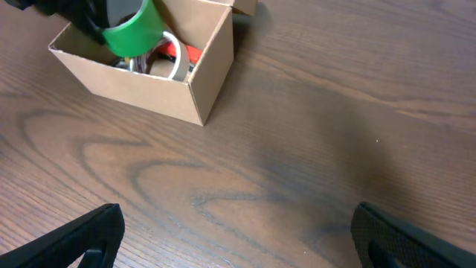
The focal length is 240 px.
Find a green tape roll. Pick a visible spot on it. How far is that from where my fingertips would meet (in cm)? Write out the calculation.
Where the fingertips would meet: pixel (235, 221), depth ≈ 9.5 cm
Green tape roll: pixel (132, 38), depth ≈ 30.1 cm
Forward = object depth - fingertip depth = 30.1 - 9.5 = 20.6 cm
Right of the fingertips ≈ -12.9 cm
Down from the fingertips ≈ -15.3 cm
Straight-line distance = √(forward² + right² + down²) = √(20.6² + (-12.9)² + (-15.3)²) = 28.7 cm
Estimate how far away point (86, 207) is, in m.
0.30
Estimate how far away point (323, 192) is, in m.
0.30
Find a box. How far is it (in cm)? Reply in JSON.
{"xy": [197, 18], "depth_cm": 35.1}
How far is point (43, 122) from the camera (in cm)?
36.0
